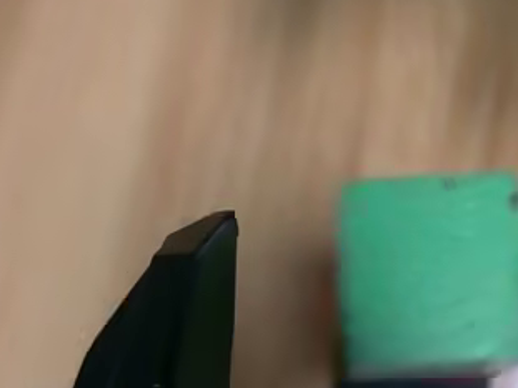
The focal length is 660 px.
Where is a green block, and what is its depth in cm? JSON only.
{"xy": [435, 258], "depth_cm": 14.5}
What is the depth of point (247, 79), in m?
0.246
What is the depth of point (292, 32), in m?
0.252
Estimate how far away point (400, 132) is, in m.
0.237
